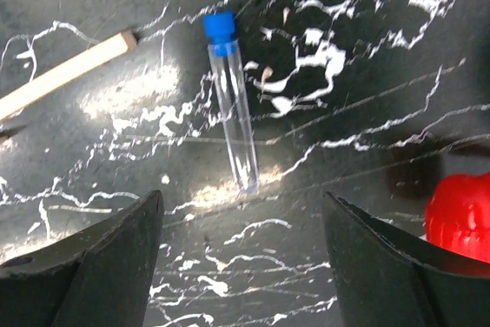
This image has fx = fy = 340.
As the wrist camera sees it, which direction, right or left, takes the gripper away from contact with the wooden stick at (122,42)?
Right.
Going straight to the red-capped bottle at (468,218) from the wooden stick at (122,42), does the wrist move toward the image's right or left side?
Right.
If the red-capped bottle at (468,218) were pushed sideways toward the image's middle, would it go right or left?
Left.
